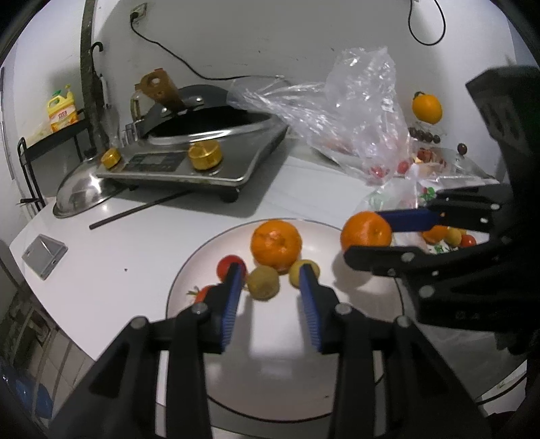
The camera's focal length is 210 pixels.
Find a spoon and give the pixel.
I can't answer that: there isn't a spoon in the photo.
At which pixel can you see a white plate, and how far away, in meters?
<277, 371>, 0.11 m
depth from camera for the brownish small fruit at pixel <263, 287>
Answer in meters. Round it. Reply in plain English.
Along the camera's viewing axis, the brownish small fruit at pixel <263, 287> is 0.15 m out.
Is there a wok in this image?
yes
